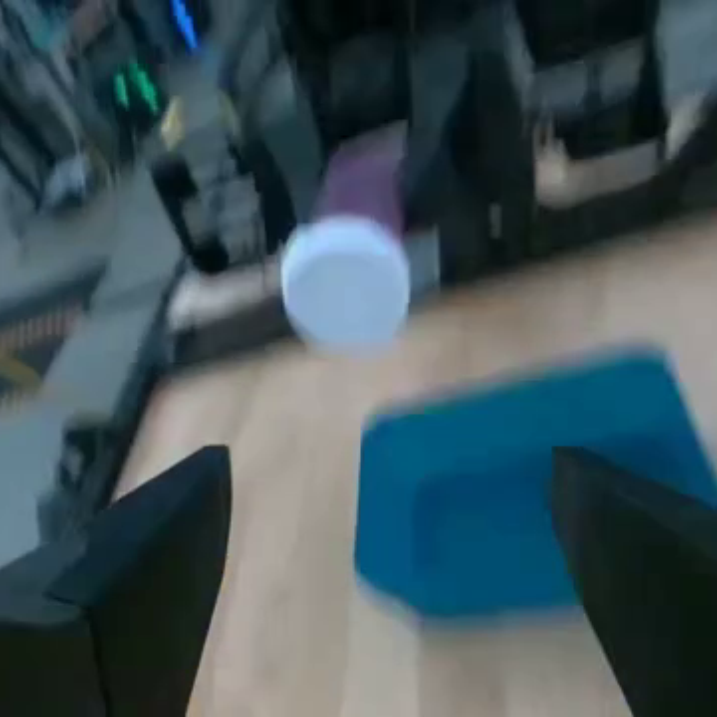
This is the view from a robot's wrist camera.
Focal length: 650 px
how far is the white cap at pixel [345, 283] away from the gripper tips
Report lengths in centimetres. Digits only.
4.2
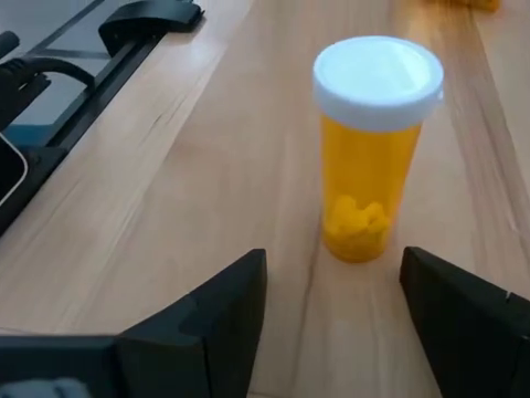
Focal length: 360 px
how far is the upright orange bottle at pixel [374, 149] away from the gripper tips
Report lengths in centimetres. Digits only.
4.9
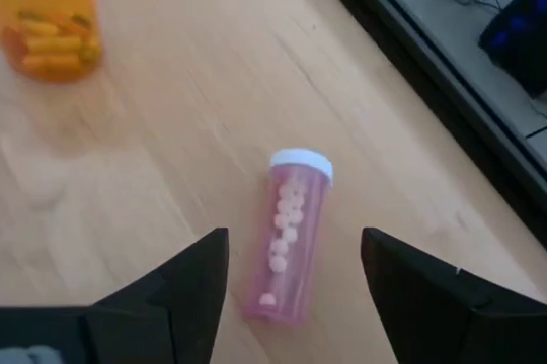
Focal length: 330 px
how far is the pink bottle at pixel [287, 248] away from the gripper tips
Report lengths in centimetres. Digits only.
2.7
